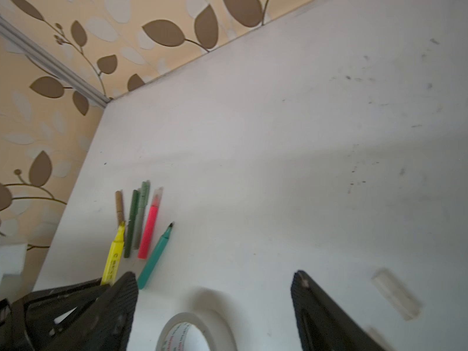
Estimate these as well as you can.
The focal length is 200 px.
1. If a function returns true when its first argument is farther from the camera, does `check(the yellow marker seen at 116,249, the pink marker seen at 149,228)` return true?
No
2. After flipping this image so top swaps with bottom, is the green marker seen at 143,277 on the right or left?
Left
